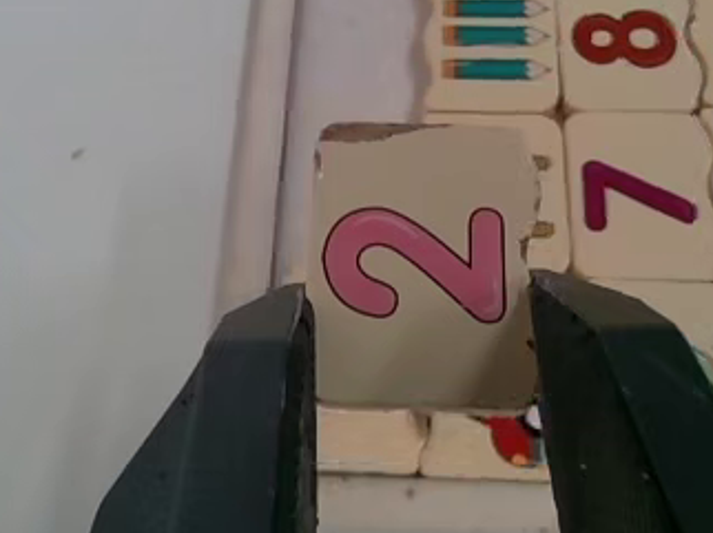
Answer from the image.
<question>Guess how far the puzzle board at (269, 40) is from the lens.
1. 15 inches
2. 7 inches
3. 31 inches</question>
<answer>2</answer>
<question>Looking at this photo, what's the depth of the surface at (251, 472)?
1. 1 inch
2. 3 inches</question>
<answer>2</answer>
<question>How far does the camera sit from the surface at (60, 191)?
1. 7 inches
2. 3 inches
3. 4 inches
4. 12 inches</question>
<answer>1</answer>
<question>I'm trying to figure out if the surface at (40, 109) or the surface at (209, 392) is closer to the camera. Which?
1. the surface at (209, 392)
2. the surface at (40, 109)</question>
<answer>1</answer>
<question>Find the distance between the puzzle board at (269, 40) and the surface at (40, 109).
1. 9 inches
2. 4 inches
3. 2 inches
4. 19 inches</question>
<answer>3</answer>
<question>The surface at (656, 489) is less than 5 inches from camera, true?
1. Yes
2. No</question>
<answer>1</answer>
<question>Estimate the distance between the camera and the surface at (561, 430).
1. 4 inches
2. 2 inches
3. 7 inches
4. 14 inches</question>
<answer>1</answer>
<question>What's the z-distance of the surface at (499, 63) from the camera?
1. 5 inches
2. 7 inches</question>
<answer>2</answer>
